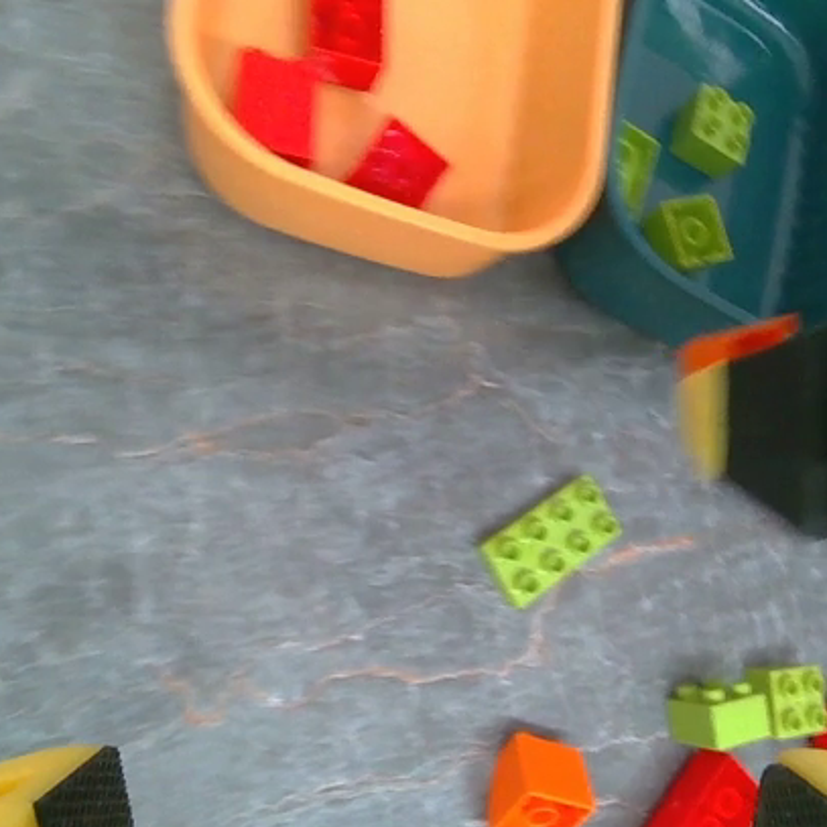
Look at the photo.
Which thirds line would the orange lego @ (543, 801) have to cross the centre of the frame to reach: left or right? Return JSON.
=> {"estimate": "left"}
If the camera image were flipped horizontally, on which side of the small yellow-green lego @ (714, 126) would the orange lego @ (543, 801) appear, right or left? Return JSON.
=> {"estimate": "right"}
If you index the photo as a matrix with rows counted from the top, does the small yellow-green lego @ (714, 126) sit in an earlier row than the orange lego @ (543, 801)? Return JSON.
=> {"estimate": "yes"}
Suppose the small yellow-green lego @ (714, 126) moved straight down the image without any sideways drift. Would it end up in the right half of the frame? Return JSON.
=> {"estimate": "yes"}
